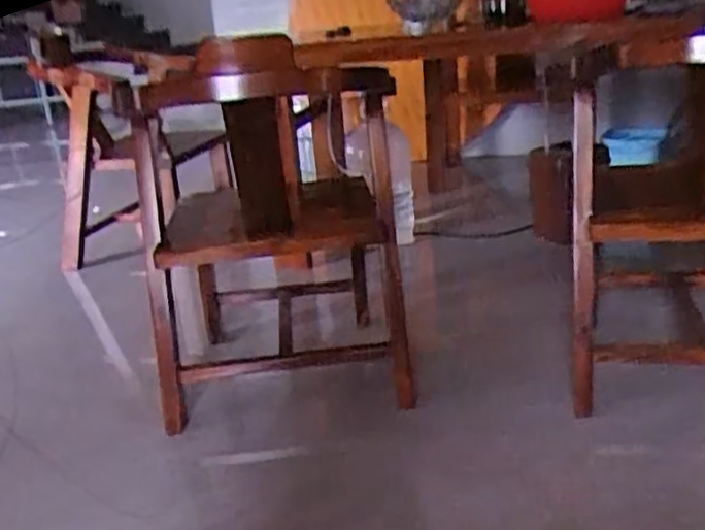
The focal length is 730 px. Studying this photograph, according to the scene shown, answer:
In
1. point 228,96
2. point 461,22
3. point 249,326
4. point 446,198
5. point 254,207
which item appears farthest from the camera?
point 446,198

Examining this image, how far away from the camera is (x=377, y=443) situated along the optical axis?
154.2 cm

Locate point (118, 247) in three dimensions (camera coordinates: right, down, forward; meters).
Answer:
(-0.841, -0.061, 2.618)

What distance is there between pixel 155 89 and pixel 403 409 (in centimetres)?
85.6

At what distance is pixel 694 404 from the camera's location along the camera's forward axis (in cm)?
144.9

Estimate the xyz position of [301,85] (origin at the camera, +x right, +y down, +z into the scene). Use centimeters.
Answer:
(-8.6, -30.3, 122.5)

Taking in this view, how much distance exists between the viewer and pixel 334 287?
6.483 feet

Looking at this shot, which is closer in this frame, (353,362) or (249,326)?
(353,362)

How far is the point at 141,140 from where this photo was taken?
5.262ft

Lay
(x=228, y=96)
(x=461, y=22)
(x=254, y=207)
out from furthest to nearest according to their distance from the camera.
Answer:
(x=461, y=22) → (x=254, y=207) → (x=228, y=96)

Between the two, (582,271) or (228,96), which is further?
(582,271)

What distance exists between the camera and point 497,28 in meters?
1.970

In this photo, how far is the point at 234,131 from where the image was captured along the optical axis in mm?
1318

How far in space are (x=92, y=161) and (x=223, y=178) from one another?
1.510ft

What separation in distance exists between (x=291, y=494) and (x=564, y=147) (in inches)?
65.28

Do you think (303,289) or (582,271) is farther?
(303,289)

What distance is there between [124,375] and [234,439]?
1078mm

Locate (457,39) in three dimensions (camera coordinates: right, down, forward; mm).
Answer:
(326, -703, 2265)

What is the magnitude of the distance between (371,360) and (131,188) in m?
1.511

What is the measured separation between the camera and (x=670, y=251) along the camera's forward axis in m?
1.747

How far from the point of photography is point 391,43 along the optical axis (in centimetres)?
253.4

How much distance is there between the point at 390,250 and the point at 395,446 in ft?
1.570

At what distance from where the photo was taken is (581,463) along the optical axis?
1.446 metres
